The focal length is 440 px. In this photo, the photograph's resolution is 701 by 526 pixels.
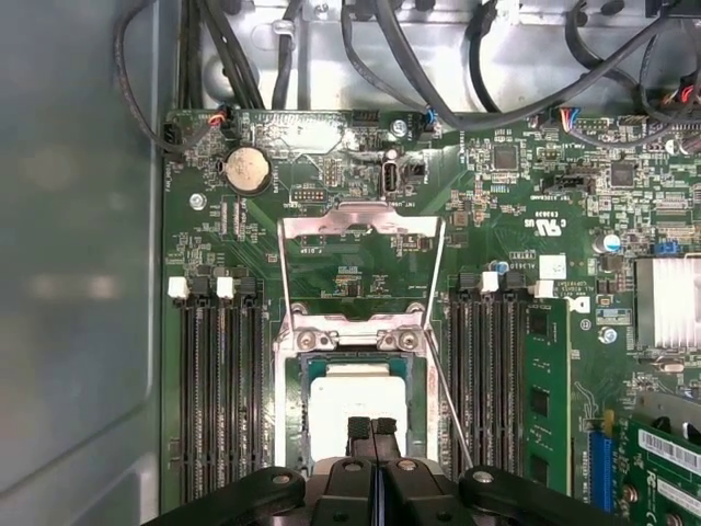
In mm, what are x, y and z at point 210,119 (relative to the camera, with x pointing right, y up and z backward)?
(-58, 63, -183)

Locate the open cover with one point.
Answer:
(362, 218)

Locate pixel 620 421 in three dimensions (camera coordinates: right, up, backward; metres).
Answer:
(0.120, -0.067, -0.189)

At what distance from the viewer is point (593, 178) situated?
210 mm

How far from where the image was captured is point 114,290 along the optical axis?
163 millimetres

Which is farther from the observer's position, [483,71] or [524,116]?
[483,71]

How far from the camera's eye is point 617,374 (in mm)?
206

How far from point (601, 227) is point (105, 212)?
217 millimetres

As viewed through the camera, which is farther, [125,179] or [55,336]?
[125,179]

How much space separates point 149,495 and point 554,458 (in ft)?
0.58

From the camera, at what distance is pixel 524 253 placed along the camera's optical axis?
0.680 ft

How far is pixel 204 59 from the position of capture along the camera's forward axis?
0.22 metres

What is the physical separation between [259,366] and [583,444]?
158 mm

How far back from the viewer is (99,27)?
5.94 inches

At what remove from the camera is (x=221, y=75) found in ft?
0.72

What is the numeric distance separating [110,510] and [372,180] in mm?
173

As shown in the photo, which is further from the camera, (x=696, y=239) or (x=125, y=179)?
(x=696, y=239)

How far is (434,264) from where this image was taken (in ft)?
0.68

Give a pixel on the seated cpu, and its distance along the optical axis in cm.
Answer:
(357, 403), 19.3 cm
